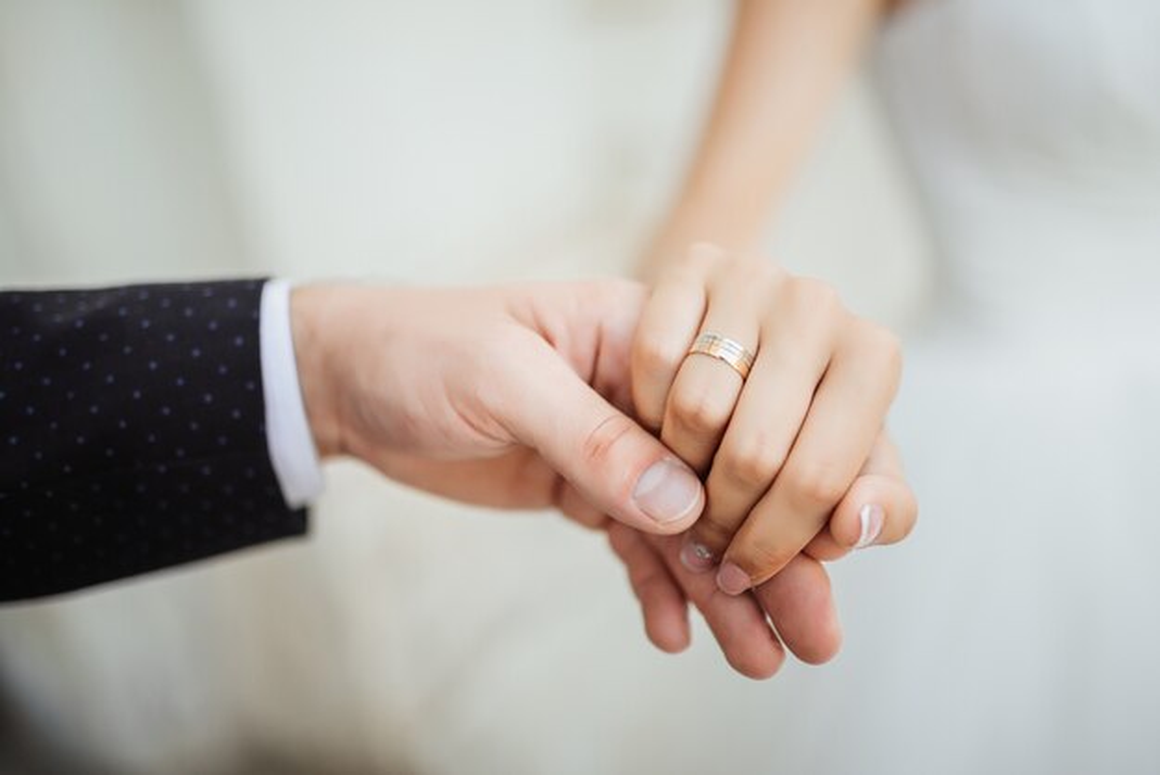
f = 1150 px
Taking depth into account, what's the distance between the gold wedding ring at column 725, row 353 and the white shirt cuff at column 286, row 403? (Unit: cm) Around 14.2 centimetres
Please tell me the depth of the white shirt cuff at column 286, row 403 as seen from the camera. (Unit: cm) Around 35.9 centimetres
